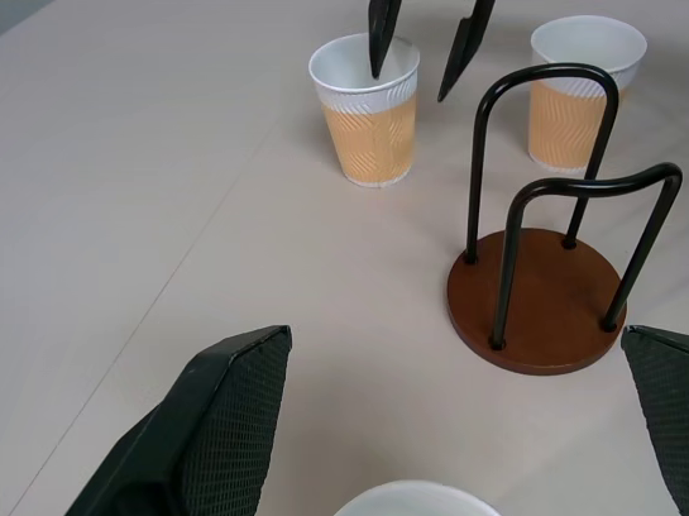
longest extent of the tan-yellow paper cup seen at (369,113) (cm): 10.3
